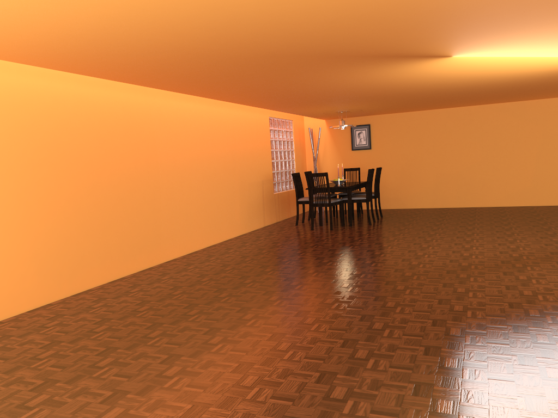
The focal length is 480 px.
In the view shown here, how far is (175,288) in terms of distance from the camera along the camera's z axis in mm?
3995

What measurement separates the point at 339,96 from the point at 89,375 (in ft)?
14.1

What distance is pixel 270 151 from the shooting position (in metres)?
7.77

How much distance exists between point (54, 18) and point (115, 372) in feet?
5.64

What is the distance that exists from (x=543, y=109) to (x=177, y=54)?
672cm

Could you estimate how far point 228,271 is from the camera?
4.48 metres

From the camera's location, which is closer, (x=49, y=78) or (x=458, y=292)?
(x=458, y=292)

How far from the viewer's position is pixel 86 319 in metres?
3.28

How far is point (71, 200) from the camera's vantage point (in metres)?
3.99

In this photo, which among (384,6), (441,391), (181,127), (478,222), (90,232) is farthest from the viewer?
(478,222)

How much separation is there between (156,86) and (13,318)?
219 centimetres

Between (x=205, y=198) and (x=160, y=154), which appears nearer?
(x=160, y=154)

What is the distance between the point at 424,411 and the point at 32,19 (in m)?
2.41

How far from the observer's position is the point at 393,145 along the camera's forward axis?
342 inches

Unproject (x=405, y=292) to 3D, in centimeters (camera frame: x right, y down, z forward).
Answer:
(90, 60, 345)

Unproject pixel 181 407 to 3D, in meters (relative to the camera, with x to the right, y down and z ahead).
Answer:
(-0.40, 0.82, 1.99)

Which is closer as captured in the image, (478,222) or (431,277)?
(431,277)

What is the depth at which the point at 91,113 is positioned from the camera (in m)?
4.21

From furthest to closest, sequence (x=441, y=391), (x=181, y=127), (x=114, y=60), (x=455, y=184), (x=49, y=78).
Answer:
(x=455, y=184), (x=181, y=127), (x=49, y=78), (x=114, y=60), (x=441, y=391)

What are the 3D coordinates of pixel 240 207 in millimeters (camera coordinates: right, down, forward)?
(-538, -19, 6768)

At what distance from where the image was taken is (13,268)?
3.49m

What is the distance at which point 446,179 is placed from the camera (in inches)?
331

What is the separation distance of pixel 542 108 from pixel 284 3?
6921mm
